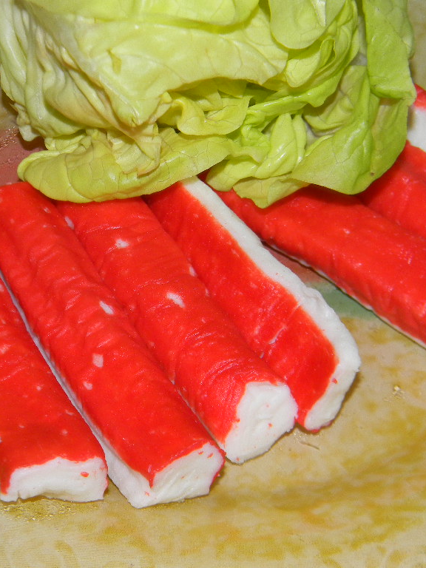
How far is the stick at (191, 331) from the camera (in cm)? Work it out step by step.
Edge pixels: (86, 203), (266, 451)
Physical size ≈ 7.0 cm
Apparent size = sqrt((266 - 86)^2 + (451 - 203)^2) = 306 px
Focal length ≈ 1810 px
Depth = focal length * physical size / apparent size = 1810 * 7.0 / 306 = 41.4 cm
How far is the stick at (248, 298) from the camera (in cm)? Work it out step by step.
Edge pixels: (179, 182), (338, 413)
Physical size ≈ 6.5 cm
Apparent size = sqrt((338 - 179)^2 + (413 - 182)^2) = 280 px
Depth = focal length * physical size / apparent size = 1810 * 6.5 / 280 = 42.0 cm
